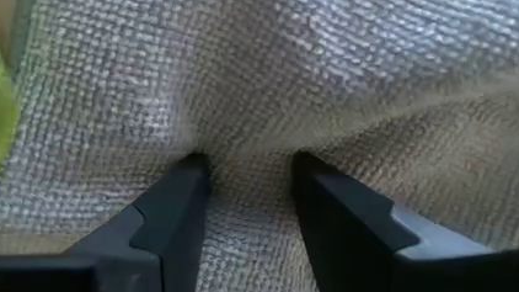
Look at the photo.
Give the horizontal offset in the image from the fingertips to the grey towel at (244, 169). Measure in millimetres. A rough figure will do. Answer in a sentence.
The side offset from the fingertips to the grey towel at (244, 169) works out to 2 millimetres left.
